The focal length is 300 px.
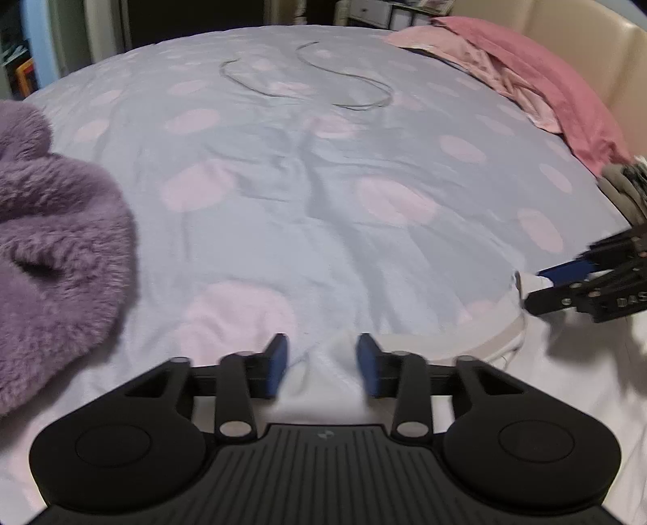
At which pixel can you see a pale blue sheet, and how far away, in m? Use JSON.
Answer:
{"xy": [324, 182], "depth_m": 0.264}

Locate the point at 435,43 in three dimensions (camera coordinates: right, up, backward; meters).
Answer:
(0.348, 0.714, -0.697)

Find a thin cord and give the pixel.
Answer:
[345,74]

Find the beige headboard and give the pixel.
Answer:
[586,49]

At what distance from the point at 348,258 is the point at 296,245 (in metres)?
0.038

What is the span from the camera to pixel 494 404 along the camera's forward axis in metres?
0.062

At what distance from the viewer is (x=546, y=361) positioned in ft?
0.550

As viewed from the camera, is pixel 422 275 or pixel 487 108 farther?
pixel 487 108

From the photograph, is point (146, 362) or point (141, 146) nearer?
point (146, 362)

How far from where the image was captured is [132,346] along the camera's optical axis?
6.01 inches

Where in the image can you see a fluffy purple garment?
[53,242]

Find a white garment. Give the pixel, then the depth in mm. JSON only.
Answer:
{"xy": [566, 364], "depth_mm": 170}

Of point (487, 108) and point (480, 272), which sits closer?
point (480, 272)

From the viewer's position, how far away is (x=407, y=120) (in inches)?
14.94

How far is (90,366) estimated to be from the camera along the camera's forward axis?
13.5cm

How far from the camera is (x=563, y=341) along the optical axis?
17.8 centimetres

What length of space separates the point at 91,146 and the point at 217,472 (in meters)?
0.427

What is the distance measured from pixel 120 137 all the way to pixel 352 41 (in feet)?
2.454

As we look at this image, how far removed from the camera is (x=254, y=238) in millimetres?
216

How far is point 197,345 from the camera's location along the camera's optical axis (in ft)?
0.530

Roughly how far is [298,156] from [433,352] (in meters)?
0.224

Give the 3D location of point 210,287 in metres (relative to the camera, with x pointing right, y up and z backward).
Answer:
(-0.075, -0.011, -0.187)
